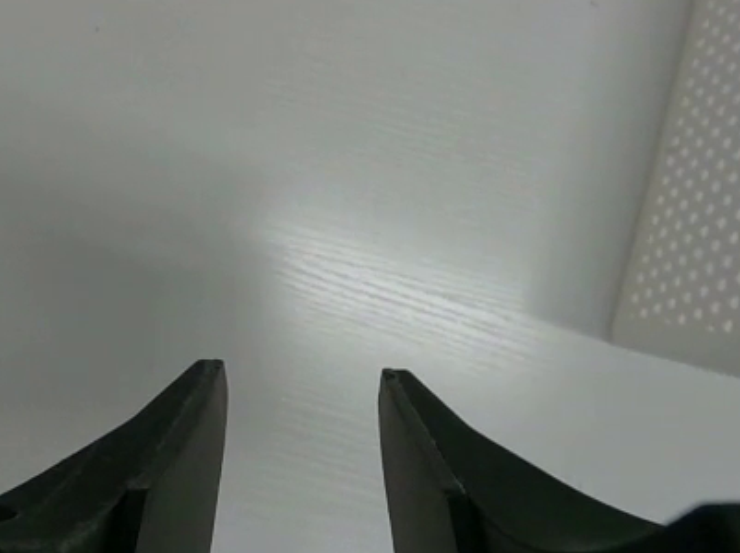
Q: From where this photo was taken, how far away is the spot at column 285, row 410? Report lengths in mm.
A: Approximately 322 millimetres.
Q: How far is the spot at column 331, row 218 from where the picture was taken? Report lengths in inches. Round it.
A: 13 inches from the camera.
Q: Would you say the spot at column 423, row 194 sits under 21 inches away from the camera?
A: yep
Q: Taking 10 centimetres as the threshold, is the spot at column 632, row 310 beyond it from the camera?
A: yep
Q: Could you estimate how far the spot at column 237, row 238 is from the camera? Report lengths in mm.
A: Approximately 315 millimetres.
